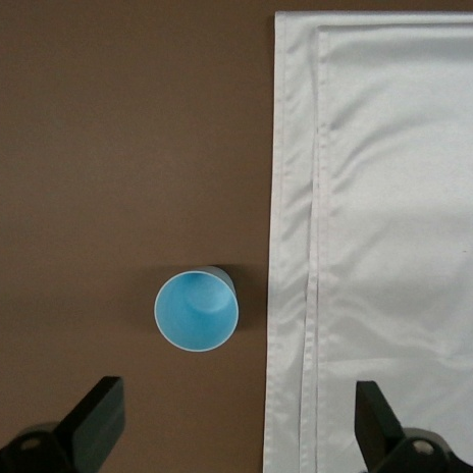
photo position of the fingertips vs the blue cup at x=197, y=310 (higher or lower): Lower.
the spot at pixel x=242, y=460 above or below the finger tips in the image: Below.
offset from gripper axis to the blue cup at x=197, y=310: Left 7 cm and down 3 cm.
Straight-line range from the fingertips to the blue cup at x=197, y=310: 28 cm.
